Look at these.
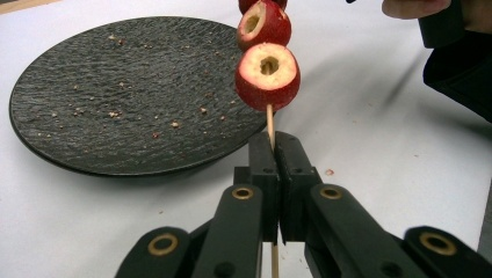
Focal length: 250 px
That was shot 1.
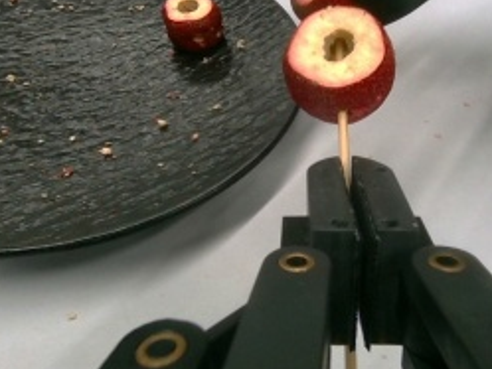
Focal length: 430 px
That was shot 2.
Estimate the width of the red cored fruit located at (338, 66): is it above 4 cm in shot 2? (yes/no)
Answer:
no
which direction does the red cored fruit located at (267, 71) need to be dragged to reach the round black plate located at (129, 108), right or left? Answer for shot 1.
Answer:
left
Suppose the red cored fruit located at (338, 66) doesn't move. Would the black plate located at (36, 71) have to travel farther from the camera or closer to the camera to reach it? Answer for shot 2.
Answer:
closer
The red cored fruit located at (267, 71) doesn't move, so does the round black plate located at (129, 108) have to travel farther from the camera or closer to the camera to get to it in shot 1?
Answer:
closer
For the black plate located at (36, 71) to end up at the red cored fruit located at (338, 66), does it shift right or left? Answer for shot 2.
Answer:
right
